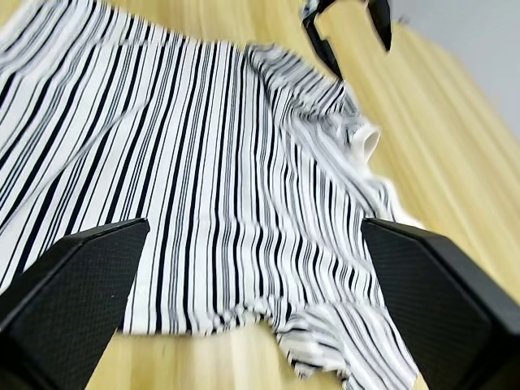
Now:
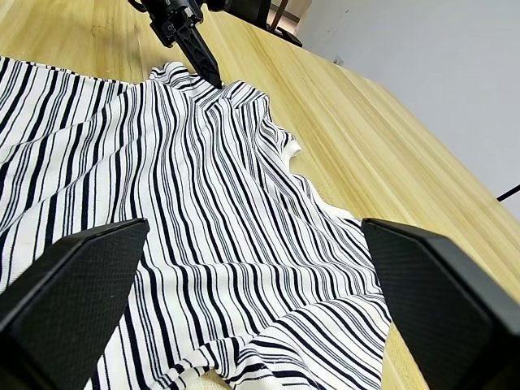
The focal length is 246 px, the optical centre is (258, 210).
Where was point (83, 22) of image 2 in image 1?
out of view
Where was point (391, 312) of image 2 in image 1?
on the gripper
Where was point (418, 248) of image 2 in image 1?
on the gripper
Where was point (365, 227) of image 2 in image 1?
on the gripper
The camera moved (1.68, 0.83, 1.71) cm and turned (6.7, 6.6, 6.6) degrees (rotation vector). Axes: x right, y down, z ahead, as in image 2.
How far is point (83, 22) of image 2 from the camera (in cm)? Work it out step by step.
Match in image 1: out of view, so can't triangulate
Estimated depth ≈ 33.5 cm
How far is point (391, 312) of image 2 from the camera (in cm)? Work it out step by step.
Match in image 1: it moves with the camera, so can't triangulate
Estimated depth ≈ 8.0 cm
